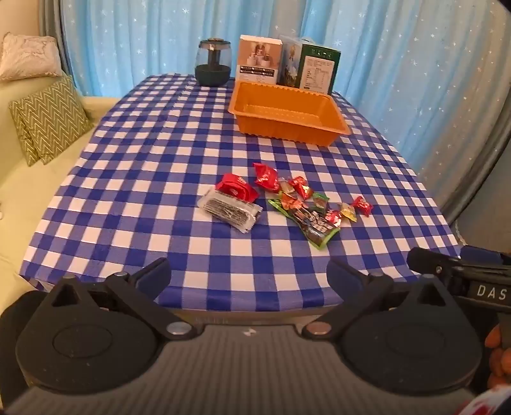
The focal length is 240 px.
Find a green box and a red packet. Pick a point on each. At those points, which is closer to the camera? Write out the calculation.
Green box: pixel (309, 65), depth ≈ 59.2 cm
Red packet: pixel (231, 185), depth ≈ 36.7 cm
Comparison: 36.7 < 59.2
Closer: red packet
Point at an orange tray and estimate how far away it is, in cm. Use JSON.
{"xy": [277, 111], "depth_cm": 62.4}
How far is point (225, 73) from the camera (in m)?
0.72
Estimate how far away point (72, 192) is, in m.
0.34
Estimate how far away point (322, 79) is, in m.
0.62
